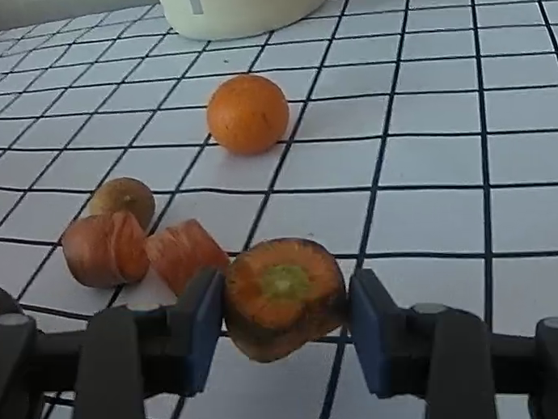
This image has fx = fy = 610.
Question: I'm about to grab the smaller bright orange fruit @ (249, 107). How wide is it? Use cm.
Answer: 3.9

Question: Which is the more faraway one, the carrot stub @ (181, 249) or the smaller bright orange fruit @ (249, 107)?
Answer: smaller bright orange fruit

